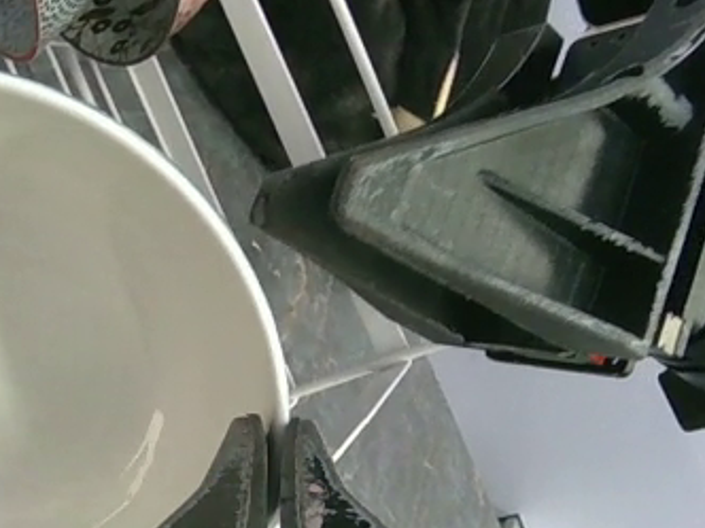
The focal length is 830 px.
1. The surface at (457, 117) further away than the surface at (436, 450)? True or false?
false
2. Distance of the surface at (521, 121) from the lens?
~187mm
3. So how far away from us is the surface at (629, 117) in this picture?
~206mm
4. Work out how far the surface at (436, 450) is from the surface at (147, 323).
~526mm
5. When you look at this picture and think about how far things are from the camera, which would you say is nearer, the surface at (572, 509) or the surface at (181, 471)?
the surface at (181, 471)
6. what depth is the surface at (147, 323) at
~169mm
